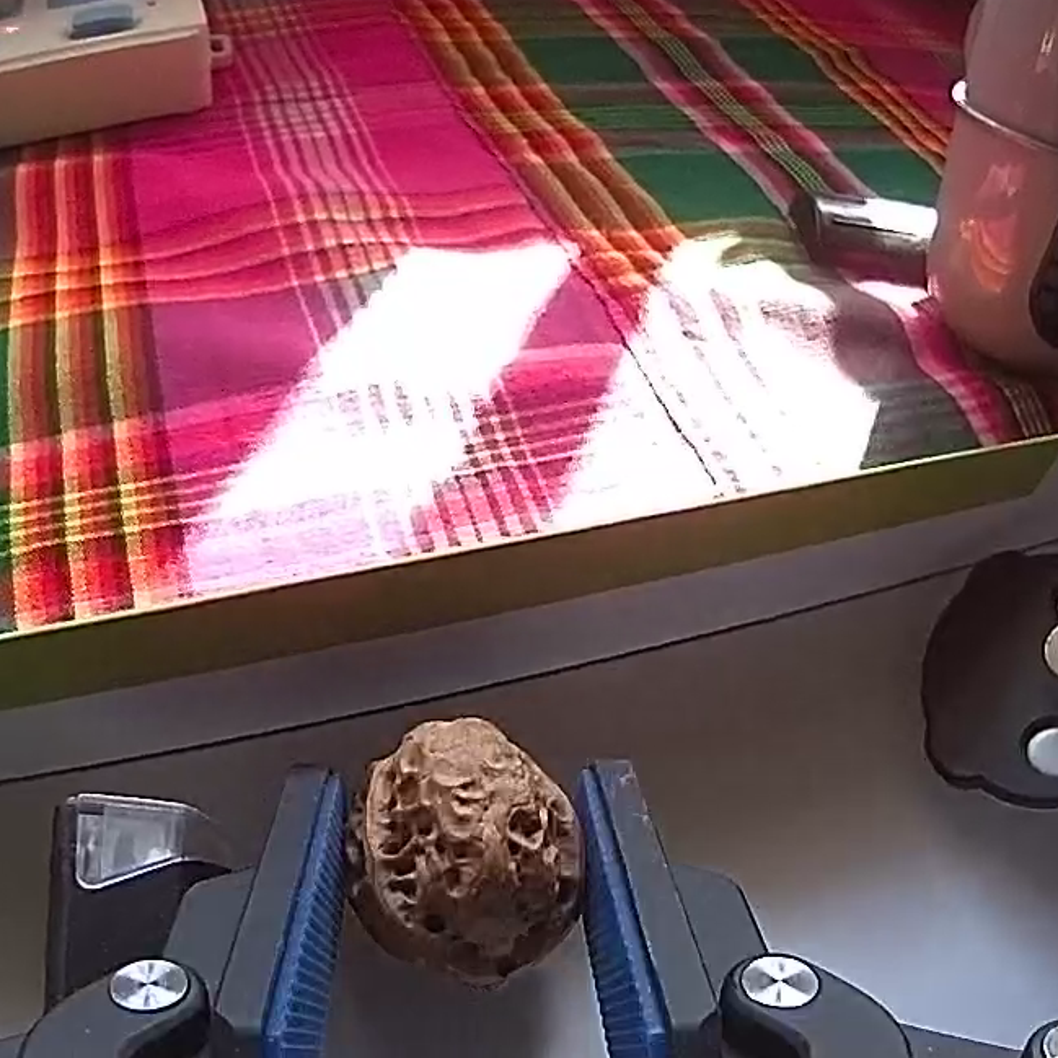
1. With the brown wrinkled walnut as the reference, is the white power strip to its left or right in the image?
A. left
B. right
A
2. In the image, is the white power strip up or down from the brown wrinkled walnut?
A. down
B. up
B
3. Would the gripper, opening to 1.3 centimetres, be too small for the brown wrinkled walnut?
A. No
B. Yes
B
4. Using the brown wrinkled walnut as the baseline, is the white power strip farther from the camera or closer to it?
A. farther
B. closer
A
